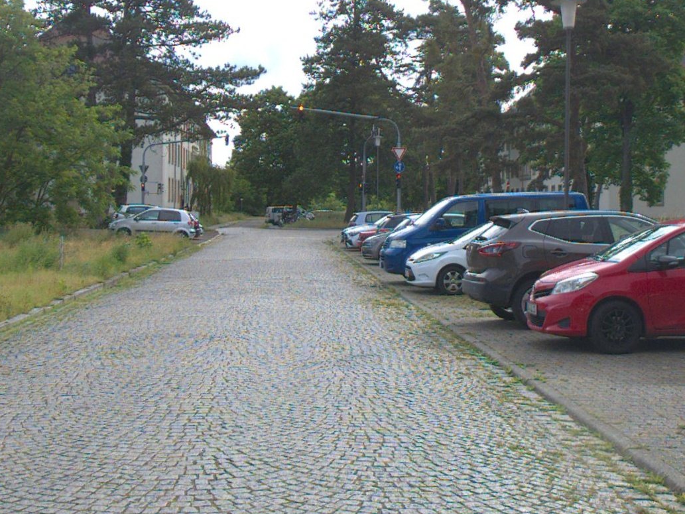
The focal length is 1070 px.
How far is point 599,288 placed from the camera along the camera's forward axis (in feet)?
40.5

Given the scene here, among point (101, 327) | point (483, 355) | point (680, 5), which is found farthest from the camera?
point (680, 5)

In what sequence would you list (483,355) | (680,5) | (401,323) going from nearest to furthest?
(483,355) → (401,323) → (680,5)

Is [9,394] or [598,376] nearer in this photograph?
[9,394]

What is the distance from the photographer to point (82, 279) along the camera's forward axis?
2177 centimetres

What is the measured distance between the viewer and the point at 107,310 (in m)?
17.0

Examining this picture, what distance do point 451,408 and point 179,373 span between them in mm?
2836

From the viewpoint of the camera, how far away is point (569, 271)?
12.8 meters

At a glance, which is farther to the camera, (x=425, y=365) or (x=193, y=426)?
(x=425, y=365)

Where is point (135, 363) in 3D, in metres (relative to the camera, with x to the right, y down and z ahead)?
(-2.09, 1.03, 10.80)

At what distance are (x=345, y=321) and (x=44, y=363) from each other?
5104 mm

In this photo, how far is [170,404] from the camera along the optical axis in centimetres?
848

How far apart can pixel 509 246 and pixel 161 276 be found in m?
12.3

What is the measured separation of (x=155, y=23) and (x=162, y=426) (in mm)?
63095

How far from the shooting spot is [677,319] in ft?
40.6

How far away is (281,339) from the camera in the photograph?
41.8ft

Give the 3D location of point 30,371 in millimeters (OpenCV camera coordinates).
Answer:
(-3008, 1045, 10269)

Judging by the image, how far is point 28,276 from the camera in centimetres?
2118

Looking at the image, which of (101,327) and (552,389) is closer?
(552,389)

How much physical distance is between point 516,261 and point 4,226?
33.1 metres

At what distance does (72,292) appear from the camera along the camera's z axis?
19289 mm

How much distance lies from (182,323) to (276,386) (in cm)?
535

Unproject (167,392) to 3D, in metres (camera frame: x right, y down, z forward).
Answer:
(-1.47, 1.08, 9.00)
